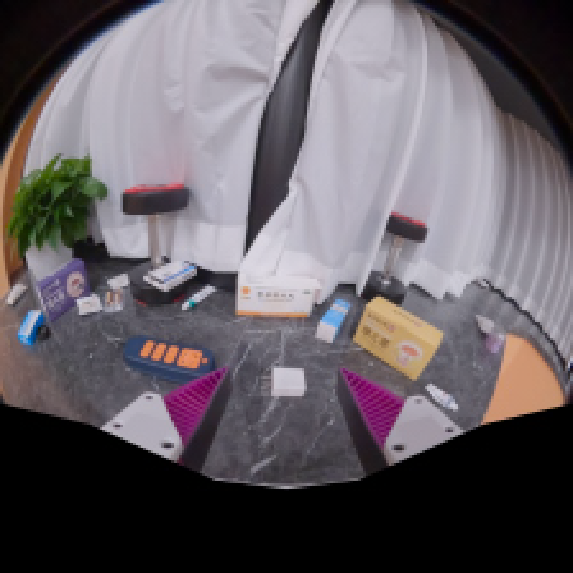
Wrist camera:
How far does the camera sit from the spot at 139,124?
=> approximately 0.326 m
Estimate the camera's range to the spot at 249,354.
=> approximately 0.399 m
What's the depth of the spot at 188,218 in this frame?
=> approximately 0.504 m
Which is at less depth: the spot at 254,356 or the spot at 300,234?
=> the spot at 254,356
